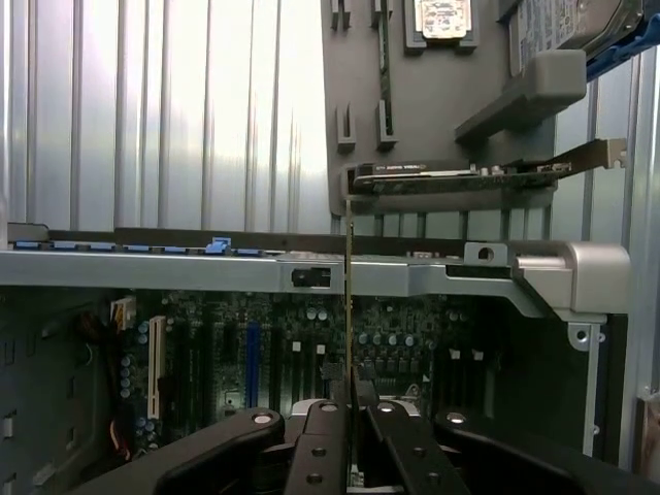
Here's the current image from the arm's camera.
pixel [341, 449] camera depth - 86 millimeters
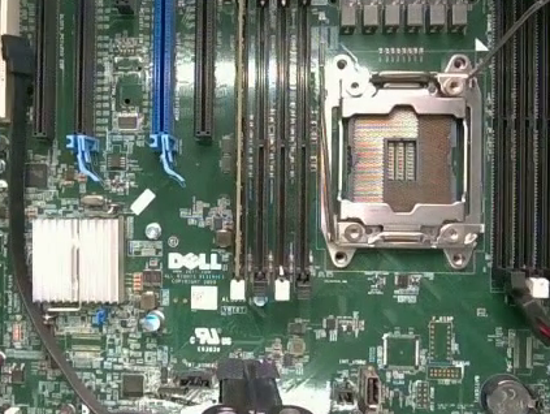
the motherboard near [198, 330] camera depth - 251 millimeters
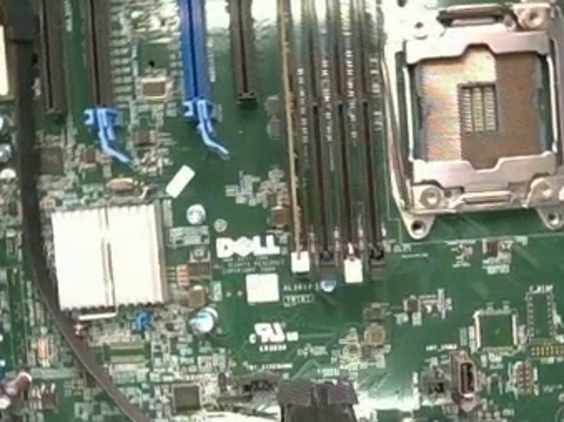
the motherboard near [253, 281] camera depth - 277 millimeters
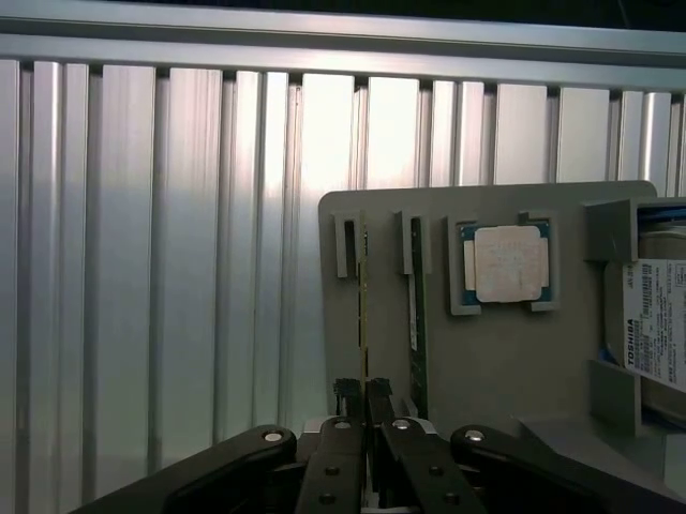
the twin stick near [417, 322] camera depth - 234 millimeters
